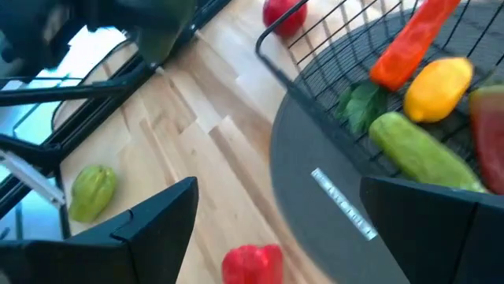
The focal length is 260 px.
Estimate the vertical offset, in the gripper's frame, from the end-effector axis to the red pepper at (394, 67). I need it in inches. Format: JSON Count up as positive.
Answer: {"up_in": 1.4}
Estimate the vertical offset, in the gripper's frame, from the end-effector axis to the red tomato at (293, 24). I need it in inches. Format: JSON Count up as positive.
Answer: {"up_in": 3.5}
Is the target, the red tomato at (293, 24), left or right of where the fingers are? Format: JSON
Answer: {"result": "right"}
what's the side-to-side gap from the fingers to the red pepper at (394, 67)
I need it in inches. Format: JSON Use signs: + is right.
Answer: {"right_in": 5.6}
